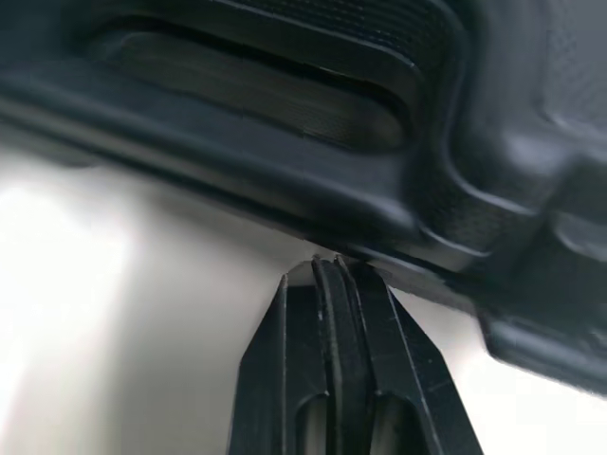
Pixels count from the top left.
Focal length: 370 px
Tell me how far into the scene the surface at column 471, row 441 sits, measured from the camera. No need to be exact. Answer in a sentence. Answer: Its depth is about 5 cm.
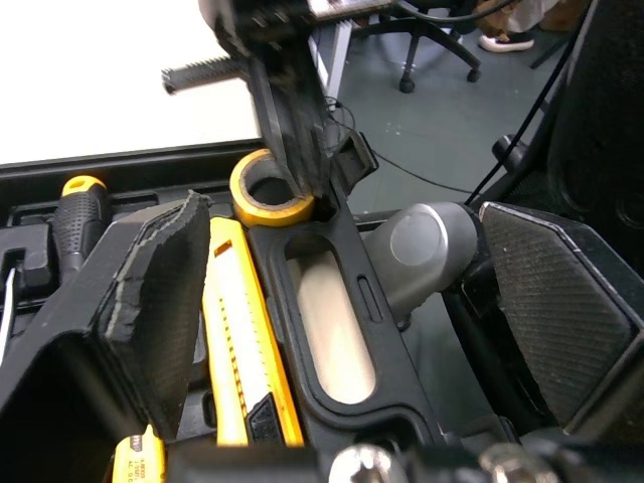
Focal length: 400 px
Tell me how far into the scene the yellow tape roll seen at column 252, row 206 sits, measured from the camera. No need to be exact. Answer in a sentence. Answer: Its depth is about 23 cm.
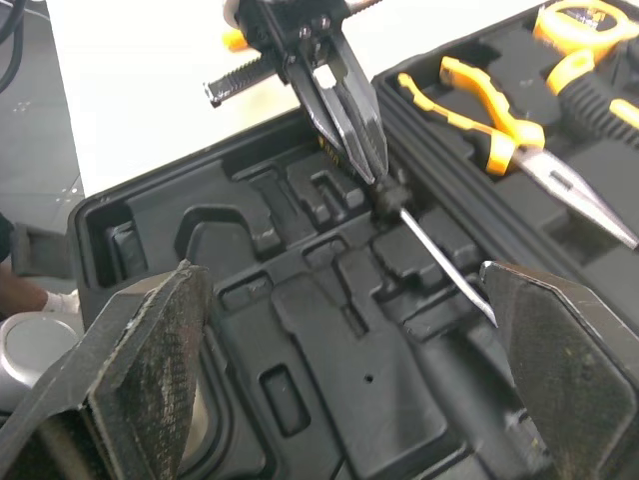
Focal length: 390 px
Tell me how far into the scene the surface at column 598, row 58 sits, measured from the camera. No need to be exact. Answer in a sentence. Answer: Its depth is about 24 cm.
